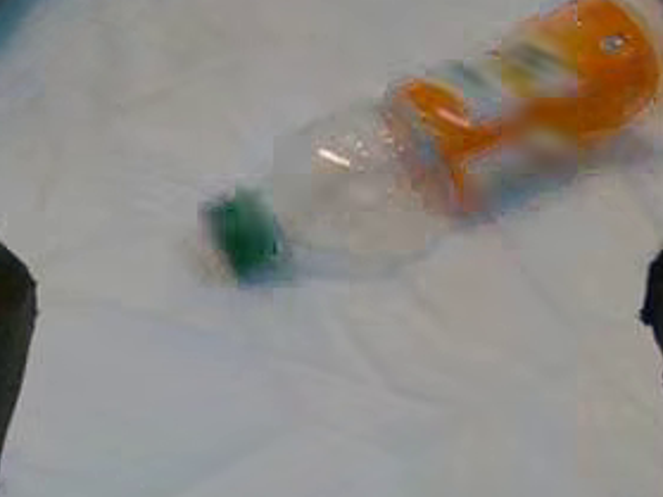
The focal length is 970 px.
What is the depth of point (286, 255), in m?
0.373
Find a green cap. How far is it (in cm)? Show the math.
Location: (243, 229)
Edges: (226, 194), (267, 275)
Apparent span = √((267 − 226)² + (275 − 194)²) = 91 px
Real span ≈ 3.3 cm
Depth = focal length × real span / apparent span = 970 × 3.3 / 91 = 35.2 cm
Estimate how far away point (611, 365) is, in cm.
31.7
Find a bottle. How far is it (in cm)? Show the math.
Location: (371, 181)
Edges: (224, 259), (651, 45)
Apparent span = √((651 − 224)² + (259 − 45)²) = 478 px
Real span ≈ 17.9 cm
Depth = focal length × real span / apparent span = 970 × 17.9 / 478 = 36.3 cm
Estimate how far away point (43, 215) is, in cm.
40.9
